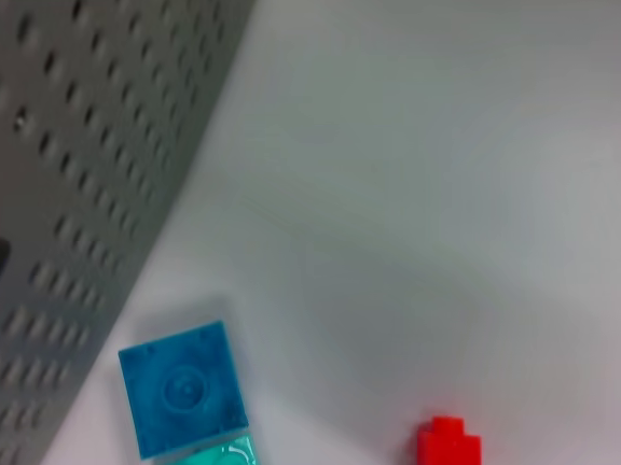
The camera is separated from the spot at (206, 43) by 7 inches.
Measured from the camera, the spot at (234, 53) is 9 inches away.
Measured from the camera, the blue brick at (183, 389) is 8 inches away.
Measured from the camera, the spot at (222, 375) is 8 inches away.
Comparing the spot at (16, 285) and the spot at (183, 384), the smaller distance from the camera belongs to the spot at (16, 285).
